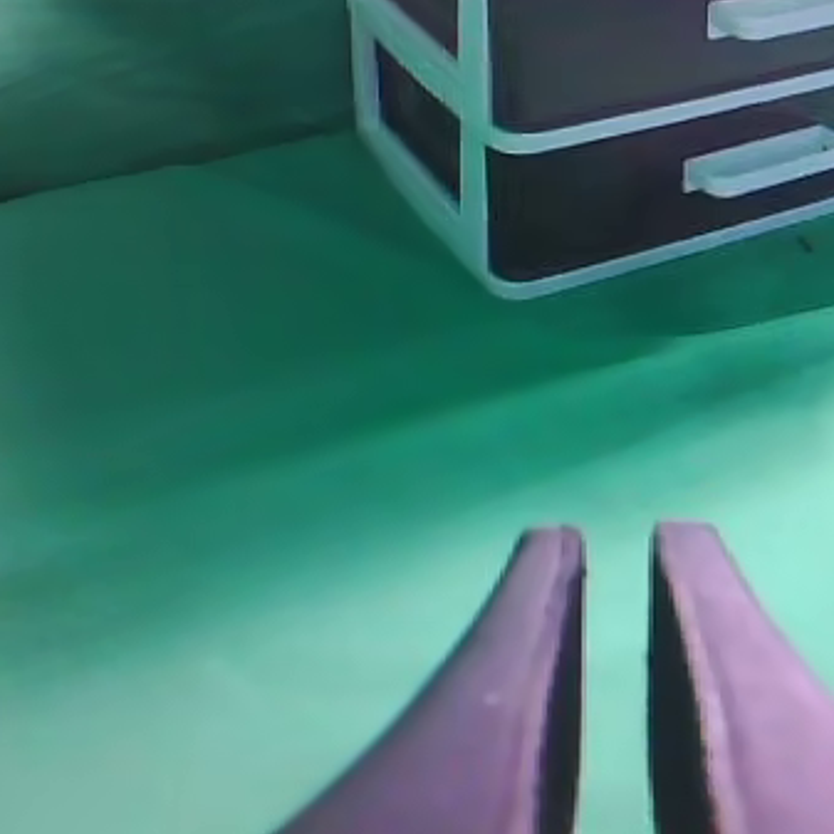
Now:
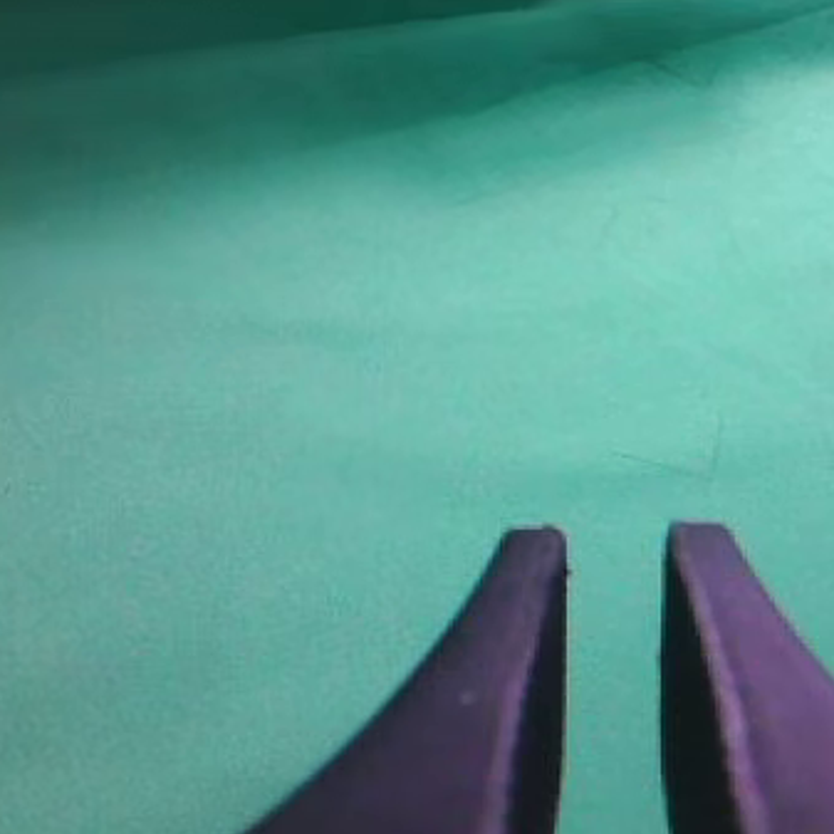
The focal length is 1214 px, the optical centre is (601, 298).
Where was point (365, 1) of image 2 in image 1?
[528, 344]
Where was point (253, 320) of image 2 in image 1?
hidden
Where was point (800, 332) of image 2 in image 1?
out of view
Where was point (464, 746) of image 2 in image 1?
on the gripper
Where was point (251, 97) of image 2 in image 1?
[445, 452]
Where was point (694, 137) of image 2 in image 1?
[803, 460]
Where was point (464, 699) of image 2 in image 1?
on the gripper
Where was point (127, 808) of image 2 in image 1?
out of view
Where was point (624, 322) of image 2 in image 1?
hidden
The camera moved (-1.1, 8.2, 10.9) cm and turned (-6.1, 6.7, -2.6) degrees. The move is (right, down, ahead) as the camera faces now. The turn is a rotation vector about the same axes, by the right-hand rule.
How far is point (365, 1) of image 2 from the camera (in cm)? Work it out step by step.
Match in image 1: (528, 344)
Lens distortion: small
With the camera's turn undone = (528, 344) rotated by (6.1, -6.7, 2.6) degrees = (384, 208)
Shift in y = 208 − 1 = 207 px
Pixels from centre = 208 − 298 = -90 px
Depth = (focal length × move down − pixels from centre × move ahead) / shift = (1214 × 8.2 − (-90) × 10.9) / 207 = (9954.8 − (-981)) / 207 = 10935.8 / 207 = 52.8 cm
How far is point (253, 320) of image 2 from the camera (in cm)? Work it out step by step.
Match in image 1: hidden, so can't triangulate
Depth by eye ≈ 36.9 cm
